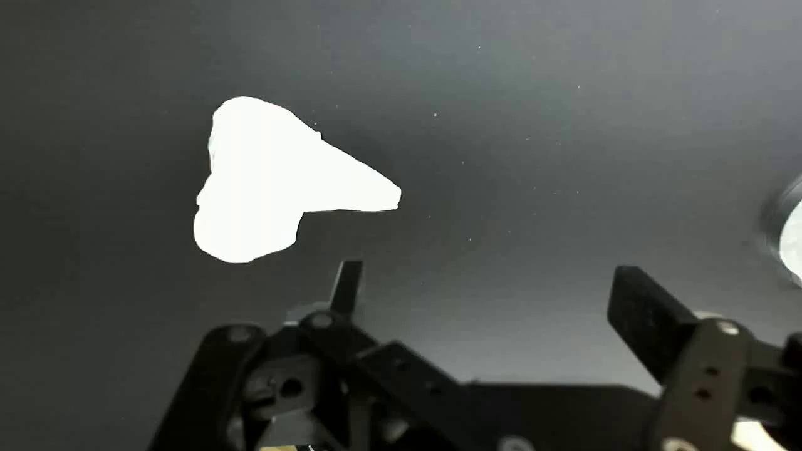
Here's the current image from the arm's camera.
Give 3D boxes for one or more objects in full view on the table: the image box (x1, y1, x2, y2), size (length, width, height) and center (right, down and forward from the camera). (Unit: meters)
1. white cloth: [194, 97, 401, 263], [0.193, 0.188, 0.028], [-0.132, -0.019, 0.492] m

